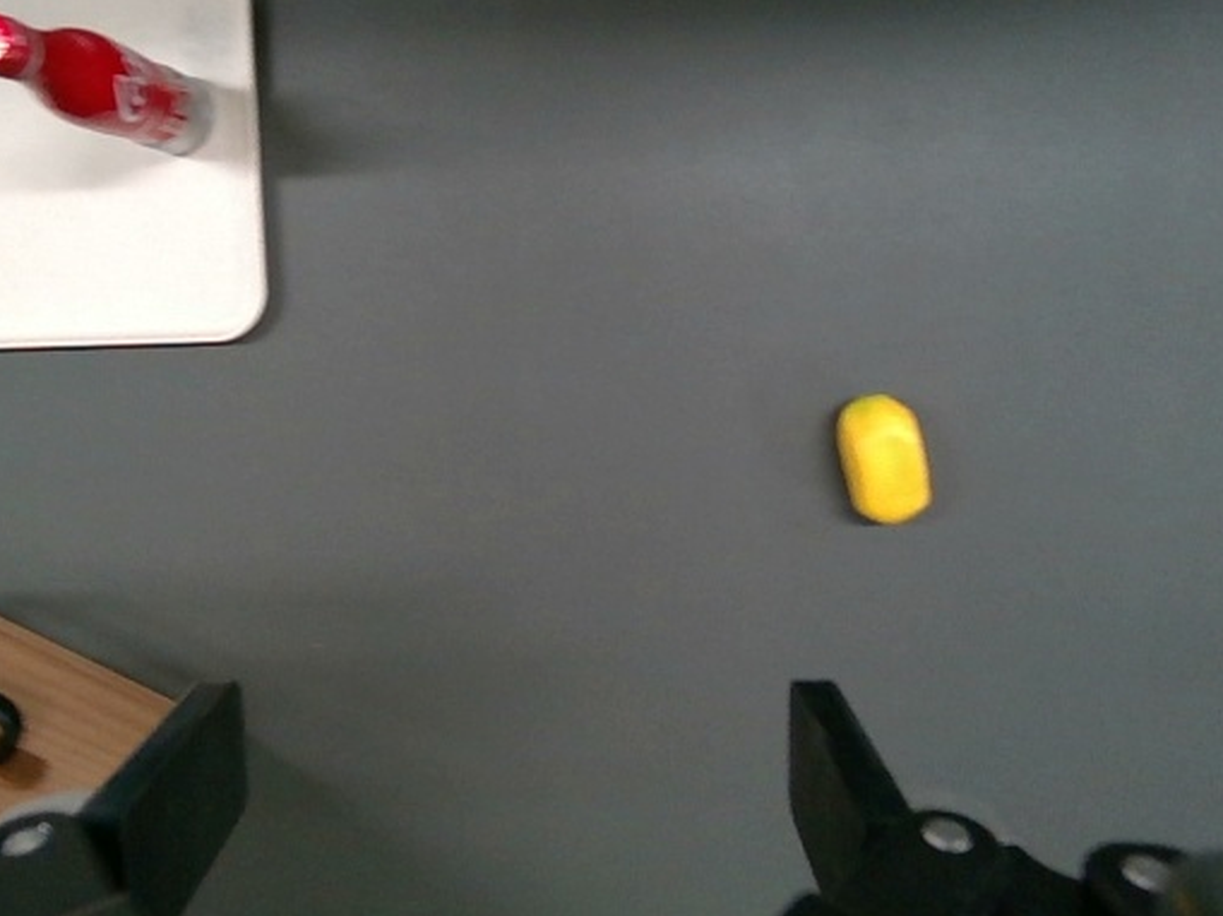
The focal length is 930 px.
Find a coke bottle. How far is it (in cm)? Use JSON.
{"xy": [85, 78], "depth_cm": 48.1}
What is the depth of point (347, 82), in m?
0.603
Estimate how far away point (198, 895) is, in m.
0.658
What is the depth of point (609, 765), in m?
0.633
